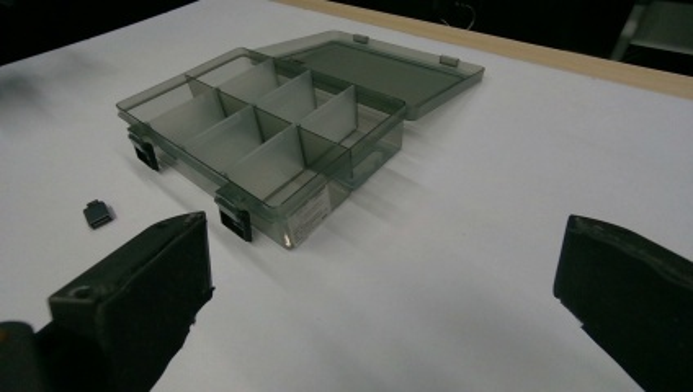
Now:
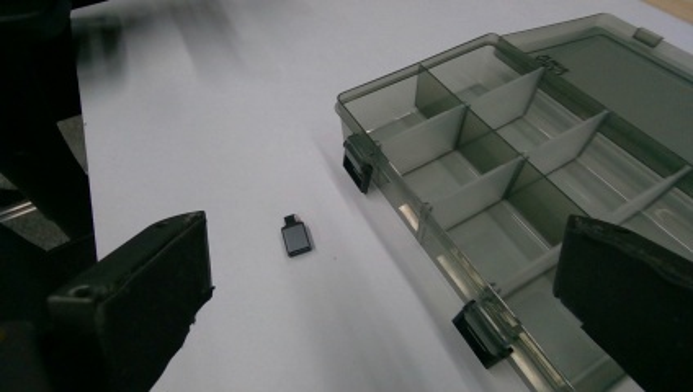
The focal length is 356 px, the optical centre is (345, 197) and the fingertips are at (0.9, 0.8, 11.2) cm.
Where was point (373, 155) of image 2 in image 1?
[148, 134]
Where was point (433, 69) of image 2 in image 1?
[201, 77]
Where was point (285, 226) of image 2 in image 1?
[87, 209]
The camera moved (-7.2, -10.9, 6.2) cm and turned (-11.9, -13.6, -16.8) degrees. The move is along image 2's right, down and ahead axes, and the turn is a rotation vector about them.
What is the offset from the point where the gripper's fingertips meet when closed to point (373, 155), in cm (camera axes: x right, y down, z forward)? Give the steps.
Match in image 1: (148, 134)
Lens distortion: small
With the camera's turn undone = (148, 134) rotated by (11.9, 13.6, 16.8) degrees = (272, 21)
Parallax in y = 21 - 155 = -134 px
Pixels from centre = 21 - 197 = -176 px
Depth = (focal length · move down - pixels from centre · move ahead) / parallax = (356 · (-10.9) - (-176) · 6.2) / (-134) = (-3880.4 - (-1091.2)) / (-134) = -2789.2 / (-134) = 20.8 cm
Right of the camera = (x - centre x) · depth / focal length = (373 - 345) · 20.8 / 356 = 1.6 cm
Down from the camera = (y - centre y) · depth / focal length = (155 - 197) · 20.8 / 356 = -2.5 cm
From the fingertips = (right, down, depth) - fingertips = (1.6, -2.5, 20.8) - (0.9, 0.8, 11.2) = (0.7, -3.3, 9.6) cm
Would the fingertips close on that exact spot? no
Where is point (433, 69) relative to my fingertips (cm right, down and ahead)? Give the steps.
Match in image 1: (201, 77)
Lens distortion: small
With the camera's turn undone = (201, 77) rotated by (11.9, 13.6, 16.8) degrees = (334, -30)
Parallax in x = 334 - 433 = -99 px
Pixels from centre = 334 - 345 = -11 px
Depth = (focal length · move right - pixels from centre · move ahead) / parallax = (356 · (-7.2) - (-11) · 6.2) / (-99) = (-2563.2 - (-68.2)) / (-99) = -2495 / (-99) = 25.2 cm
Right of the camera = (x - centre x) · depth / focal length = (433 - 345) · 25.2 / 356 = 6.2 cm
Down from the camera = (y - centre y) · depth / focal length = (69 - 197) · 25.2 / 356 = -9.1 cm
From the fingertips = (right, down, depth) - fingertips = (6.2, -9.1, 25.2) - (0.9, 0.8, 11.2) = (5.3, -9.9, 14.0) cm
Would the fingertips close on that exact spot? no
